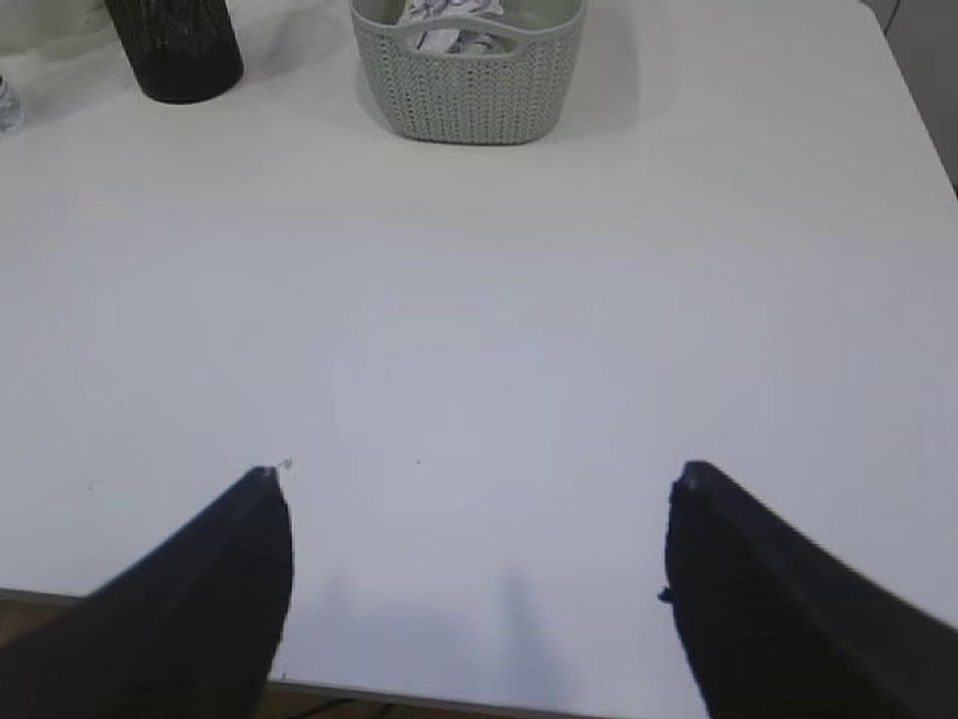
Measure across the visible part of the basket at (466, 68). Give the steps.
Actual size ≈ 13.9 cm
Edge pixels: (364, 73), (572, 73)
Size in pixels = 572 − 364 = 208 px
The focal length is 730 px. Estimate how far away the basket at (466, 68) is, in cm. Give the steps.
Depth = focal length × actual size / size in pixels = 730 × 13.9 / 208 = 48.8 cm
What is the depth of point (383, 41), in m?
0.463
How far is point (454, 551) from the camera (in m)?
0.338
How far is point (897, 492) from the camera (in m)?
0.354
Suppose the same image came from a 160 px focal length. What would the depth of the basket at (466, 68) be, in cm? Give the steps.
Depth = focal length × actual size / size in pixels = 160 × 13.9 / 208 = 10.7 cm
